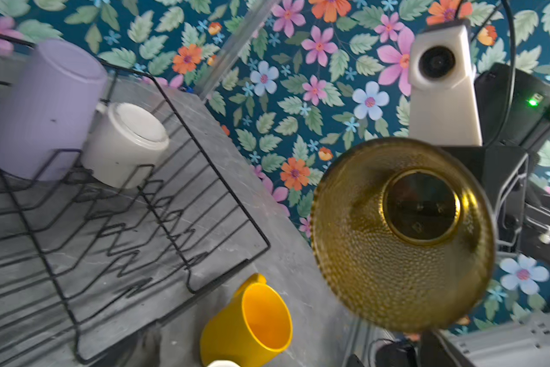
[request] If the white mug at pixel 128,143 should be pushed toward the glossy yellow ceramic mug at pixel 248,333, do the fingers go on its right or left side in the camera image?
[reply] left
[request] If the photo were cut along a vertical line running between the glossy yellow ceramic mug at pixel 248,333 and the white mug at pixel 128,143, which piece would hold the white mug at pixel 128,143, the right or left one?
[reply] left
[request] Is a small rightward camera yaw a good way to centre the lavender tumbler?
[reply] no
